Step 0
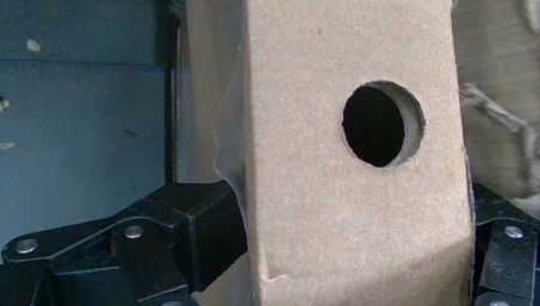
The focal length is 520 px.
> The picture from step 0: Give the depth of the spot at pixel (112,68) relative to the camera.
about 29.2 cm
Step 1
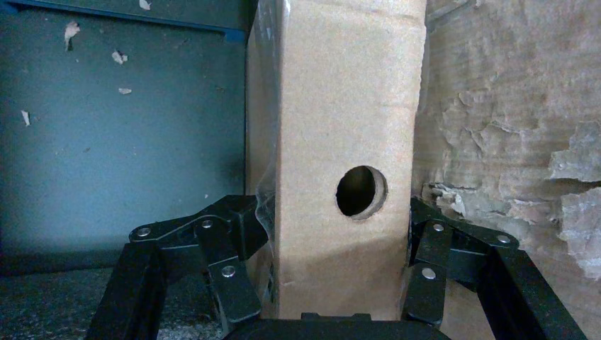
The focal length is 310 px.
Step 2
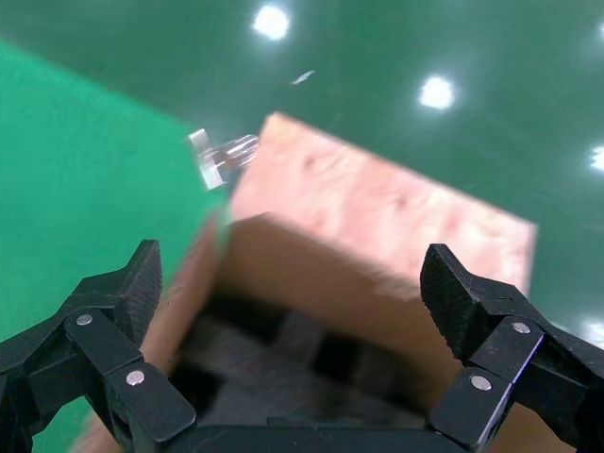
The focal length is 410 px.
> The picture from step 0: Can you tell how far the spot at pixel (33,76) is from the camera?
about 28.2 cm
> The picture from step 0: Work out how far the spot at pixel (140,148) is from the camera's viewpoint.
about 29.8 cm
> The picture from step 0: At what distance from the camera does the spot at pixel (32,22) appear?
about 27.6 cm
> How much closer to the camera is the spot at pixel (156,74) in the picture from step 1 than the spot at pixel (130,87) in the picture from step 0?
4.4 cm
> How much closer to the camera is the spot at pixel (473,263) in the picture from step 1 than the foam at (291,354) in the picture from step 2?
31.5 cm
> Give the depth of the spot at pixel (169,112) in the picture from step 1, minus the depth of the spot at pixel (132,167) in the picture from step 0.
-3.9 cm
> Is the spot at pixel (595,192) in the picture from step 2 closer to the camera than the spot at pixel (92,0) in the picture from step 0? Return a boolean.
false
